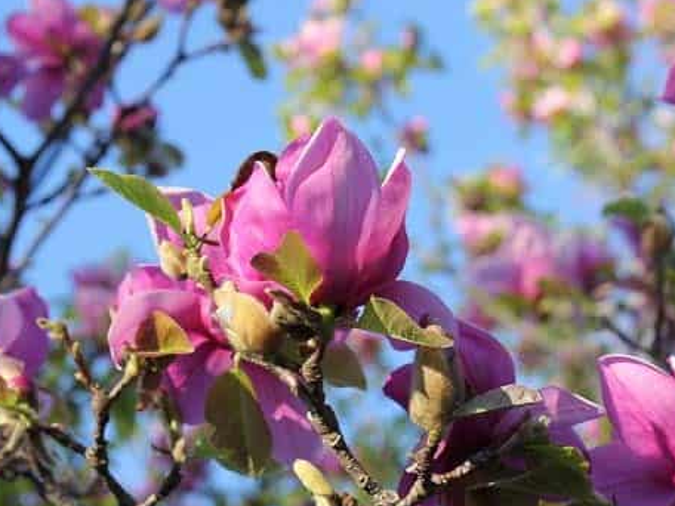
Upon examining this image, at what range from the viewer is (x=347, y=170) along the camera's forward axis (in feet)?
3.14

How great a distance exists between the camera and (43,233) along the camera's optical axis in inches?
97.6

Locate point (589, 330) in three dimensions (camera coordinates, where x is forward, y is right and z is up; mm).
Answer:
(2967, 615, -190)

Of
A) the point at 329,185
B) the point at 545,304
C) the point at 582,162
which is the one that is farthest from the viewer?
the point at 582,162

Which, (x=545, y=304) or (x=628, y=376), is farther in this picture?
(x=545, y=304)

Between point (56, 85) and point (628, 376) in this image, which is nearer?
point (628, 376)

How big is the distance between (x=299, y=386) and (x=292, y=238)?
125 mm

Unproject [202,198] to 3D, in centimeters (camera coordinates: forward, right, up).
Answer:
(110, -12, 5)

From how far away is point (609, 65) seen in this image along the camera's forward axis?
296 inches

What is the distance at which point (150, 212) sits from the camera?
102 centimetres

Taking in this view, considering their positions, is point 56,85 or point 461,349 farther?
point 56,85

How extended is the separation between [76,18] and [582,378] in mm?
2486

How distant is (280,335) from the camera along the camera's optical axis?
94cm

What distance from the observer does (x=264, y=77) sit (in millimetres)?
2413

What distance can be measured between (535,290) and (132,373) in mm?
2264

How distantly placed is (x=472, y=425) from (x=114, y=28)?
1.50m

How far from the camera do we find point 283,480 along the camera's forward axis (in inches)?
171

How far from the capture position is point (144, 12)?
8.12ft

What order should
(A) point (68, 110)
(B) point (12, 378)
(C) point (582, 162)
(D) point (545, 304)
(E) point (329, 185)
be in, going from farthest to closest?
(C) point (582, 162) > (D) point (545, 304) > (A) point (68, 110) > (B) point (12, 378) > (E) point (329, 185)

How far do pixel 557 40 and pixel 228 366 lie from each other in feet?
23.0

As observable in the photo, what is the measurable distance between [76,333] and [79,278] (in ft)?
1.36

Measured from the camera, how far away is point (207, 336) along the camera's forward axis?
1.11 m

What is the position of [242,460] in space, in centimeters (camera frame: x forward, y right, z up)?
(110, -9, -19)
